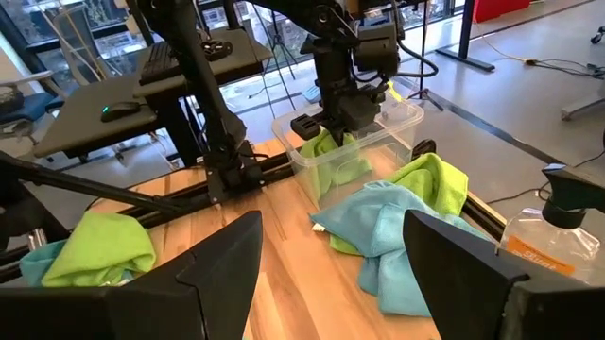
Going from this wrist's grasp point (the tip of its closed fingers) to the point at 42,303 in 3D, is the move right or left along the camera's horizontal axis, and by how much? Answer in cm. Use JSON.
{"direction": "left", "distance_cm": 4.1}

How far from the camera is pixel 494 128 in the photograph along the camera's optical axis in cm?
212.9

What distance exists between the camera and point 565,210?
296mm

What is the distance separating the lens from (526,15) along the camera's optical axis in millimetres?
3794

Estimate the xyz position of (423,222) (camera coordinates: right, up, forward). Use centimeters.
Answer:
(3.5, -1.6, 9.2)

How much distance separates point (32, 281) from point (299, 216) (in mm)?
467

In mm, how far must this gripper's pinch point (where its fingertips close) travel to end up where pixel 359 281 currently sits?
397

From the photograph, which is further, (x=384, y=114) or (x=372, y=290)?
(x=384, y=114)

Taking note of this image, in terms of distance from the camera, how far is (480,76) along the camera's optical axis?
2770 mm

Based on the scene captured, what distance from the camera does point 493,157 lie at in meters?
1.90

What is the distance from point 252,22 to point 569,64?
3054 millimetres

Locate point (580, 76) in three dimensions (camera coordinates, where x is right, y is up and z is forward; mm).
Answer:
(2219, 757, 2469)

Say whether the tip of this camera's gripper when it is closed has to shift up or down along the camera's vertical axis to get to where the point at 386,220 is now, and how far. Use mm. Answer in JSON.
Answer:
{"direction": "down", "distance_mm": 62}

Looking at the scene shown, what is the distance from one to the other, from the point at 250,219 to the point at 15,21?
4059mm

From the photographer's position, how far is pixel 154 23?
0.47m

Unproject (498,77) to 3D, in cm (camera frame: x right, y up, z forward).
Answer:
(169.6, 82.0, 270.6)

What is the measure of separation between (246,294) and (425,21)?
8.787ft

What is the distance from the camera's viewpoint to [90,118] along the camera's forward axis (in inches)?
41.29

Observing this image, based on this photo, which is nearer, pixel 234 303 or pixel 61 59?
pixel 234 303

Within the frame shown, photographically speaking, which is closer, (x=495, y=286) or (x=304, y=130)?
(x=495, y=286)

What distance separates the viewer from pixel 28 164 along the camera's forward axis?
517 mm

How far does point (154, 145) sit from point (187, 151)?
2042mm

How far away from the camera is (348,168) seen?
0.53 m

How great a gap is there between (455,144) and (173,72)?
181.0 cm

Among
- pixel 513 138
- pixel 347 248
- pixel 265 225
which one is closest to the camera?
pixel 347 248

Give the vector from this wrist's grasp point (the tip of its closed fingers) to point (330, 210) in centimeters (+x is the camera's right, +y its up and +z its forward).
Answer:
(2.9, -5.4, 44.6)

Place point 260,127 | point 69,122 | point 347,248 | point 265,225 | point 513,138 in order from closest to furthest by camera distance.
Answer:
point 347,248 < point 265,225 < point 69,122 < point 513,138 < point 260,127
